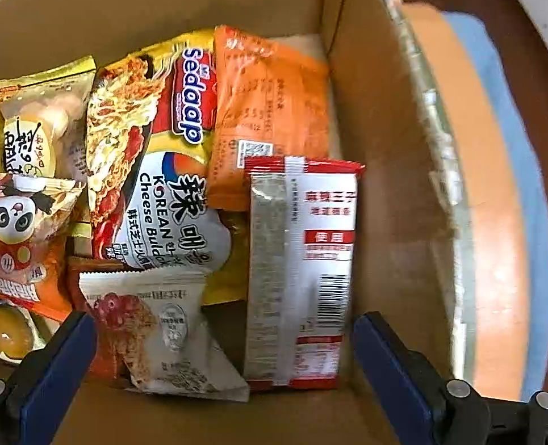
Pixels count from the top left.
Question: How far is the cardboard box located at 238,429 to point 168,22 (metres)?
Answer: 0.244 m

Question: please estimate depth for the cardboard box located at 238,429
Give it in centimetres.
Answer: 15.2 cm

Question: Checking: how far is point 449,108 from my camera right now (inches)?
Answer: 8.5 in

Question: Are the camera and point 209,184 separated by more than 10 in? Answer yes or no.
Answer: no

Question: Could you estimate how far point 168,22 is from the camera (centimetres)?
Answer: 19.5 cm

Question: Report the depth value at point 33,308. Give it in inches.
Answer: 7.1 in

